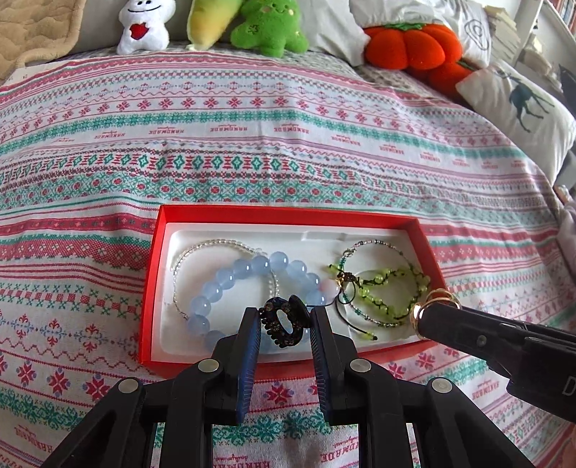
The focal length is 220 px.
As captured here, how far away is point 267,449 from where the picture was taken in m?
0.123

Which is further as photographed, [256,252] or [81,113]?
[81,113]

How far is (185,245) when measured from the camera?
0.508 ft

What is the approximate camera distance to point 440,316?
0.368ft

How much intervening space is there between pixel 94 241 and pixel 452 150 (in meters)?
0.491

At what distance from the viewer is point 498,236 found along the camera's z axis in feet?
0.952

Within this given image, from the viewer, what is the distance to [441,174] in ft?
1.113

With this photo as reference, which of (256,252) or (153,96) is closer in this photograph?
(256,252)

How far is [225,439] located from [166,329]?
7.7cm

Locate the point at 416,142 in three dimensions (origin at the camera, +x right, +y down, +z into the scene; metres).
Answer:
(0.193, -0.150, 0.346)

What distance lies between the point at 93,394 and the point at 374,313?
0.182m

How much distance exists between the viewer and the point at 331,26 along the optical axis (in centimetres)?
50.2

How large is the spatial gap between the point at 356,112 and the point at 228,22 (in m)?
0.361

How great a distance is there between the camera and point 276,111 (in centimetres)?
29.8

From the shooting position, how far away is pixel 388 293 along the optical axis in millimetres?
166

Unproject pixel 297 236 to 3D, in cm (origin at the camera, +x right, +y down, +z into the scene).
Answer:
(0.6, -0.4, 17.4)

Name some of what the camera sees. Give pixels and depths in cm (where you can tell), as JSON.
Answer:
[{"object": "blue bead bracelet", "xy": [230, 284]}, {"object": "gold ring", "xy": [415, 313]}, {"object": "red box", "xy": [325, 215], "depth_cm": 17.2}, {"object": "clear bead bracelet", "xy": [212, 245]}, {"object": "orange pumpkin cushion", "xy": [410, 47], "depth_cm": 52.5}, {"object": "black ring", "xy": [284, 325]}]
